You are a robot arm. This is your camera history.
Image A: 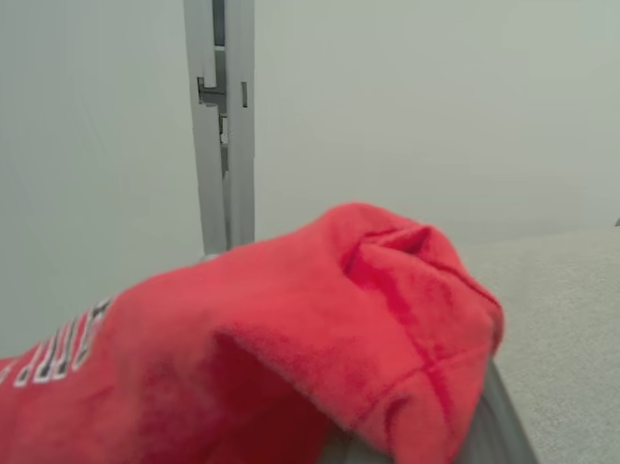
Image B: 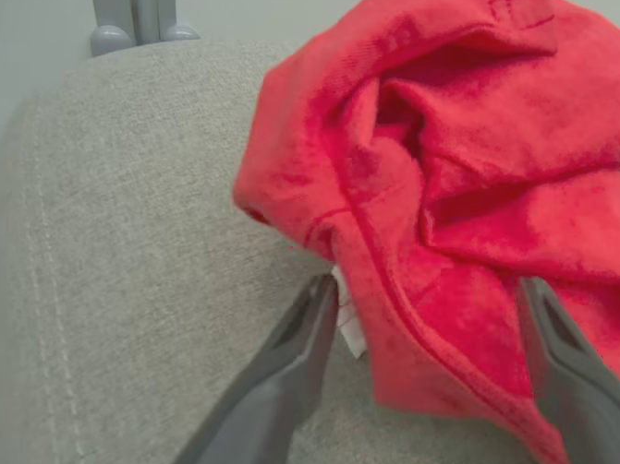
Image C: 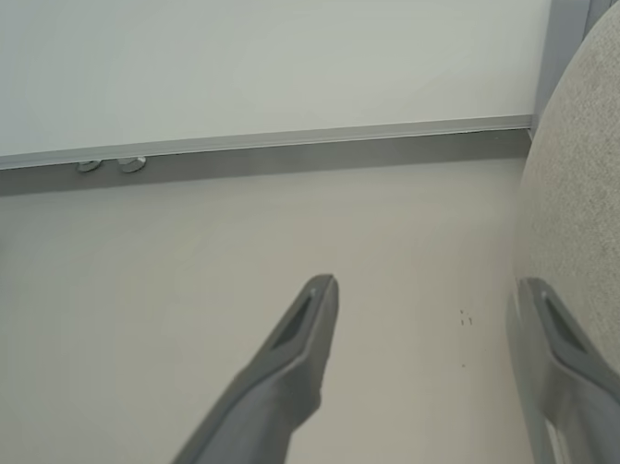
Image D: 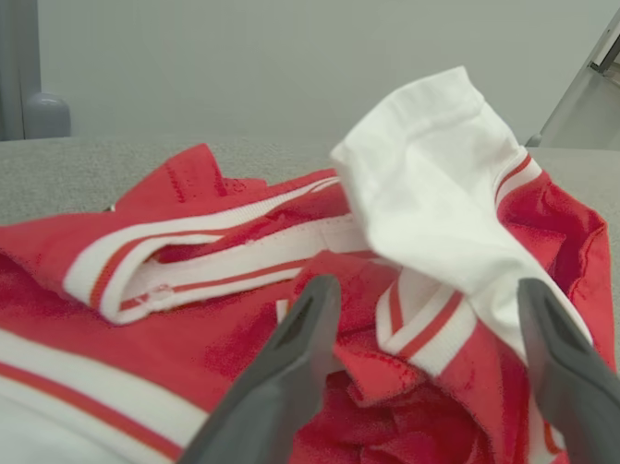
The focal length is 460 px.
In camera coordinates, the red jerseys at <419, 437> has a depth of 11.8 centimeters.
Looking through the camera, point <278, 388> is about 7.9 centimeters away.
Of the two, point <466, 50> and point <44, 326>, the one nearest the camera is point <44, 326>.
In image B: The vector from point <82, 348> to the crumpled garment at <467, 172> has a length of 14.2 centimeters.
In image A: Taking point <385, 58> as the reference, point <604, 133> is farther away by 20.3 centimeters.
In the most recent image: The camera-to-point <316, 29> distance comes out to 62.2 centimeters.
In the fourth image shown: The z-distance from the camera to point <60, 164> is 30.3 centimeters.
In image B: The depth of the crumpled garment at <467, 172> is 11.5 centimeters.
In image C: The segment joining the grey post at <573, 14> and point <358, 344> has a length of 41.1 centimeters.
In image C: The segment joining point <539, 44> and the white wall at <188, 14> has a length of 37.7 centimeters.
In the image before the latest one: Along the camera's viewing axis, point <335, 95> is 55.4 centimeters out.
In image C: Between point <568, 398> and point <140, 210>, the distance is 66.1 centimeters.
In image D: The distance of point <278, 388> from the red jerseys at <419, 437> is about 5.9 centimeters.
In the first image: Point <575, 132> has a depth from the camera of 88.0 centimeters.
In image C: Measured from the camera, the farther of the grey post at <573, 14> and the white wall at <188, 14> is the white wall.
